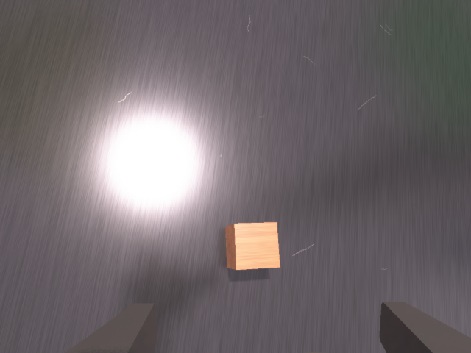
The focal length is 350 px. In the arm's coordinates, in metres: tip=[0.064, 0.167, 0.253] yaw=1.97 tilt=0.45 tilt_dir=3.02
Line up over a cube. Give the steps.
Cube: at (252, 245)
Where the gripper would land: (202, 281)
Gap right in the picture ≈ 0.031 m
Gap up in the picture ≈ 0.026 m
Picture right, in the arm's axes = (cos(yaw), sin(yaw)) = (cos(1.97), sin(1.97)) = (-0.389, 0.921)
Picture up, in the arm's axes = (-sin(yaw), cos(yaw)) = (-0.921, -0.389)
Move = gap right * picture right + gap up * picture up = 0.031 * (-0.389, 0.921) + 0.026 * (-0.921, -0.389) = (-0.036, 0.018) m
Target = tip + move = (0.064, 0.167) + (-0.036, 0.018) = (0.028, 0.185) m
Length of the move = sqrt((-0.036)^2 + 0.018^2) = 0.040 m
Already lined up (within 0.02 m)? 0.040 >= 0.02, so no
